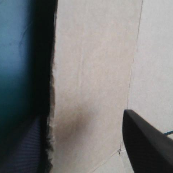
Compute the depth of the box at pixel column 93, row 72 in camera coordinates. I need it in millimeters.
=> ~133 millimeters
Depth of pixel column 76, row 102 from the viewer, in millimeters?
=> ~122 millimeters
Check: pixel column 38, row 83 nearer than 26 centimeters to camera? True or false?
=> true
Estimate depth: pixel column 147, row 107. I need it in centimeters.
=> ~20.7 centimeters
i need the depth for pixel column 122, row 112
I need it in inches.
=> ~7.1 inches
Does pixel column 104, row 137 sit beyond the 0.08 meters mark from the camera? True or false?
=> true
